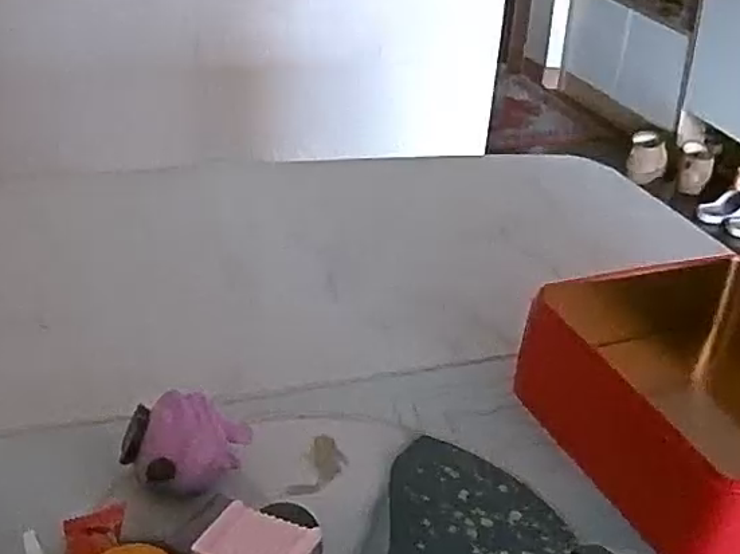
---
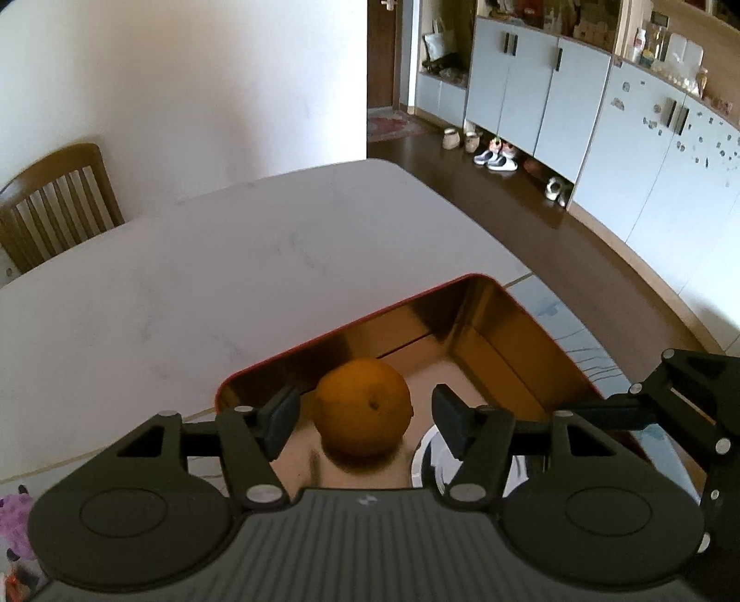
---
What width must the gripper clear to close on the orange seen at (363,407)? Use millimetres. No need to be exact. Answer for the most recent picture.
52 mm.
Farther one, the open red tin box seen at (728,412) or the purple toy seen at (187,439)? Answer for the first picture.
The open red tin box.
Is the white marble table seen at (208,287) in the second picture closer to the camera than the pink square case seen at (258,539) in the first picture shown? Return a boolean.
True
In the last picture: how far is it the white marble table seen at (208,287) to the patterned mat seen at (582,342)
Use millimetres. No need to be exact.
334 mm.
